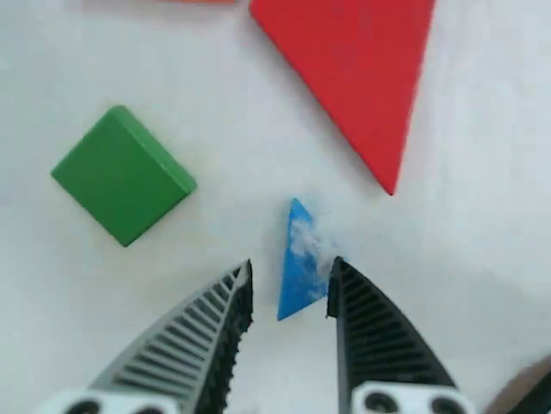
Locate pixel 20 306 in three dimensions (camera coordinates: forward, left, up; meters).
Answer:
(0.172, 0.113, -0.043)

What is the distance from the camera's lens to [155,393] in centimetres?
7.6

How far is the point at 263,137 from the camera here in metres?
0.129

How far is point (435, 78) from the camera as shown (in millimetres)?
115

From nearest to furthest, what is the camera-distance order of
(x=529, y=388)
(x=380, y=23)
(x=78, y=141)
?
(x=380, y=23) < (x=78, y=141) < (x=529, y=388)

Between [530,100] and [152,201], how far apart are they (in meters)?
0.120

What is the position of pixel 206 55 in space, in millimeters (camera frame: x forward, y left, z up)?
(121, 22, 47)

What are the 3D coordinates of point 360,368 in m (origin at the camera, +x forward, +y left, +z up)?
(0.085, -0.019, -0.035)

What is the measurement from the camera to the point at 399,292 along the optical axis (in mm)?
143

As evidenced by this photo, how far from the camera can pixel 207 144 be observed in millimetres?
132

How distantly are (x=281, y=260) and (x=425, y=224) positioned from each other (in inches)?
2.05

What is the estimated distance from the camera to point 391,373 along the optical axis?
0.273 ft

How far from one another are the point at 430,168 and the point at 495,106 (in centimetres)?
2.5

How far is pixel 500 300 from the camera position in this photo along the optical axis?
138mm

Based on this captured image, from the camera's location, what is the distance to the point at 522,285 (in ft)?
0.442

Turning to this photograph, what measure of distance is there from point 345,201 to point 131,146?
73mm

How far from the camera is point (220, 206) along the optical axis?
14.0 cm

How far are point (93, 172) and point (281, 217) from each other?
0.065 m

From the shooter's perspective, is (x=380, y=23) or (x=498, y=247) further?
(x=498, y=247)

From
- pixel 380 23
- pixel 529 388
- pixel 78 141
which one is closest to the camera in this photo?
pixel 380 23

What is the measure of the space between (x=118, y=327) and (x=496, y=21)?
175mm

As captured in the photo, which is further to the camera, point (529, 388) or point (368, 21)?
point (529, 388)
